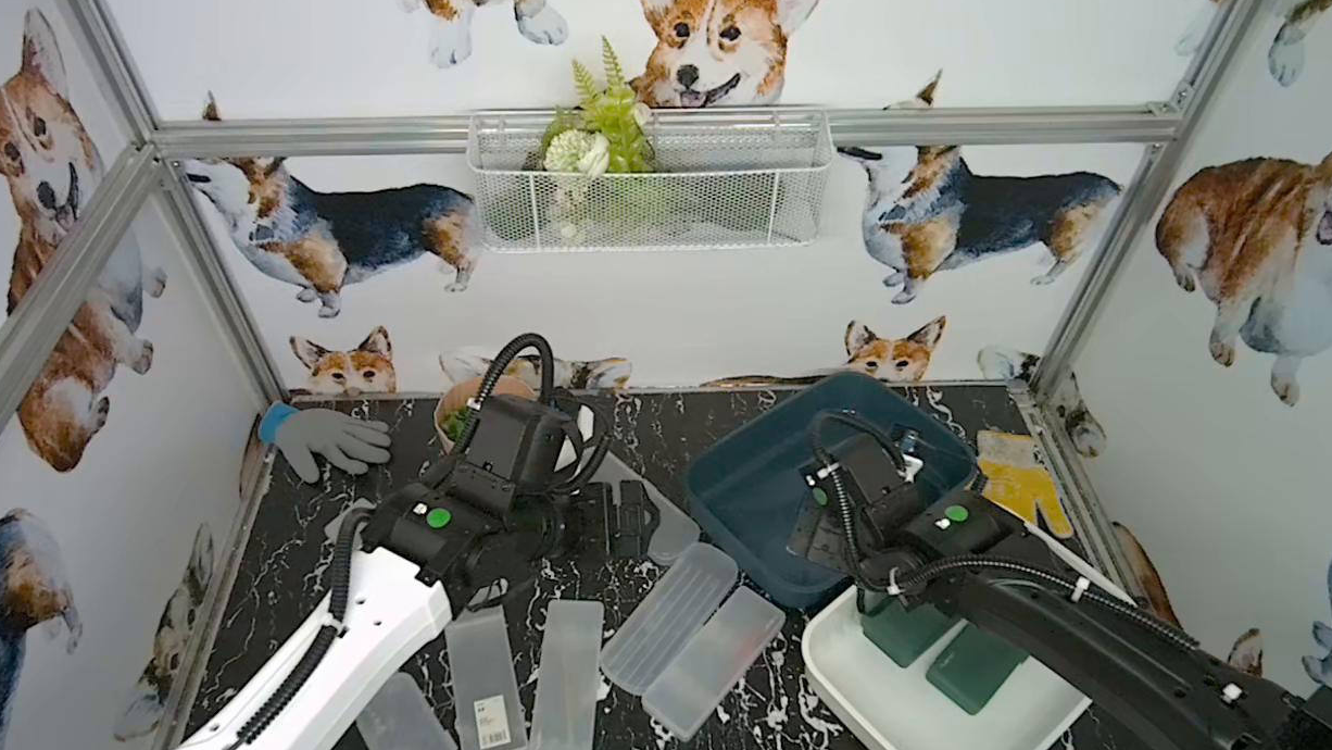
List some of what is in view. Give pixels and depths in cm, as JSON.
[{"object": "clear case with red pen", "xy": [743, 623], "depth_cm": 97.1}, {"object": "clear case with pencil", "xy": [566, 691], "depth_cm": 92.7}, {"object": "grey work glove", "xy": [310, 436], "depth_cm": 118.6}, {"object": "artificial fern with flower", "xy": [594, 154], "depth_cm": 83.2}]
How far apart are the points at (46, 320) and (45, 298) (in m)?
0.03
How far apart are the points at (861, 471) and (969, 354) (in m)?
0.74
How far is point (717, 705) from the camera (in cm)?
91.4
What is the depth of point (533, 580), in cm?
103.2
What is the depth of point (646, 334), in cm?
122.8
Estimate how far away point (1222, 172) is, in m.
0.92
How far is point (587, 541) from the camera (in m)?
0.68
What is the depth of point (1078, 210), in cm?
105.7
